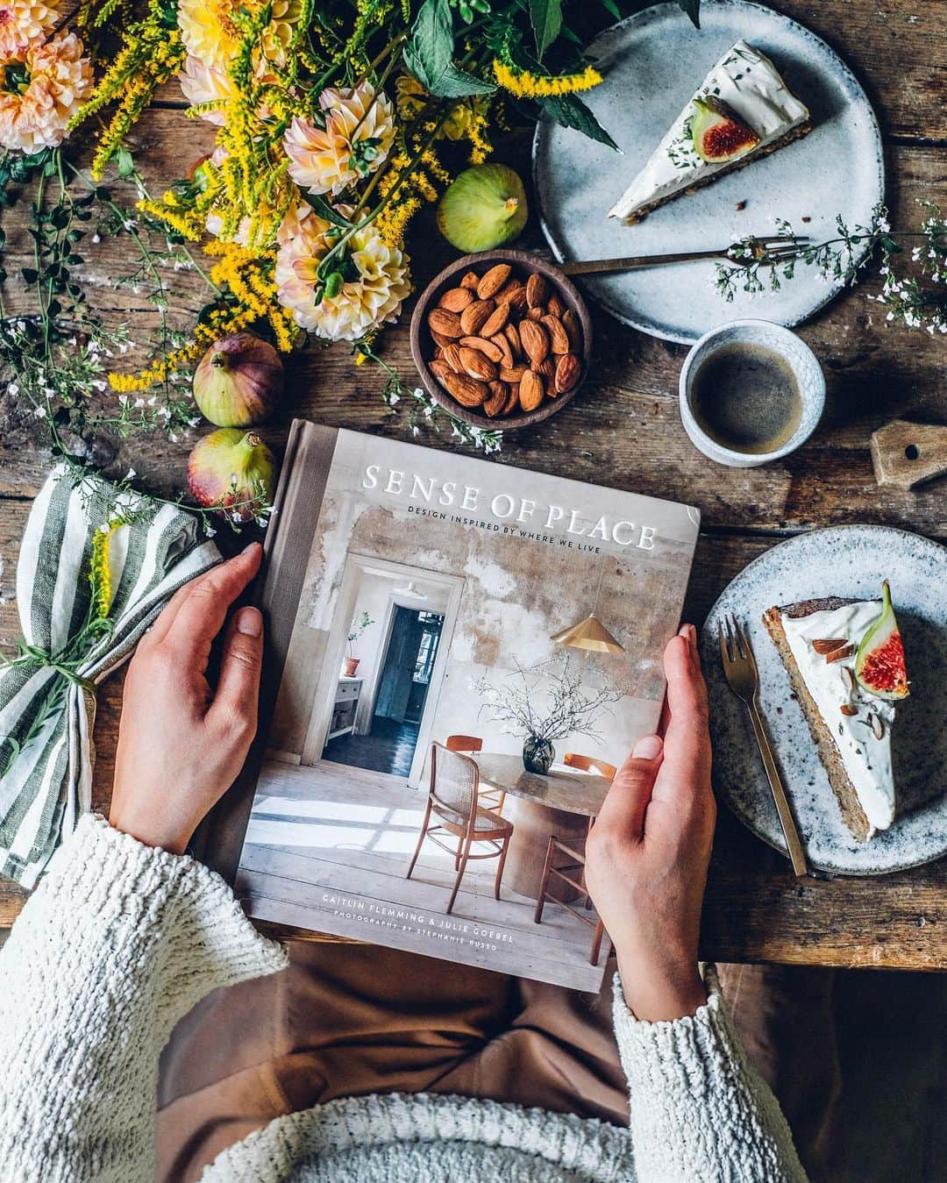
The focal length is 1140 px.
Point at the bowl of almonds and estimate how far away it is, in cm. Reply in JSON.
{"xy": [501, 338], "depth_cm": 64.3}
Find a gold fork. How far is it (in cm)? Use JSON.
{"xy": [750, 699], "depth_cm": 67.8}
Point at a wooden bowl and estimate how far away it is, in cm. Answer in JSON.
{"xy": [430, 345], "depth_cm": 65.9}
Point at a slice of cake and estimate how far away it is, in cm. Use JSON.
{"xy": [848, 694], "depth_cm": 65.2}
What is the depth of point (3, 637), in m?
0.70
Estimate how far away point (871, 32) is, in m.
0.69
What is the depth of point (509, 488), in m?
0.68
